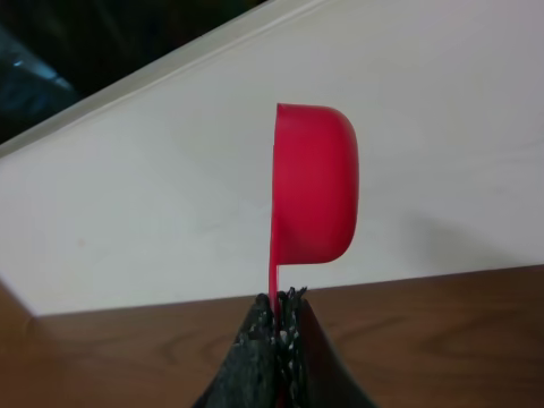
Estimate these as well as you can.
Where along the depth axis is the spot at pixel (20, 57), counting from the camera, in centimetres? Answer in JSON.
Answer: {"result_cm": 72.3}
depth from camera for the spot at pixel (338, 184)
Answer in centimetres. Answer in JSON.
Answer: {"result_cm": 10.0}
What's the z-distance of the spot at pixel (167, 380) from the camera, in centimetres? Answer in JSON.
Answer: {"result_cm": 52.7}
Guess how far the spot at pixel (469, 336) is from the lens. Answer in centimetres. Answer in JSON.
Answer: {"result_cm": 39.1}
Distance of the spot at pixel (223, 387) relative to the spot at pixel (489, 60), in centimetres? Answer in JSON.
Answer: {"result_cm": 38.5}
For my depth test, please say which of the spot at pixel (489, 60) and the spot at pixel (3, 337) is the farther object. Answer in JSON.
Answer: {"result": "spot at pixel (3, 337)"}
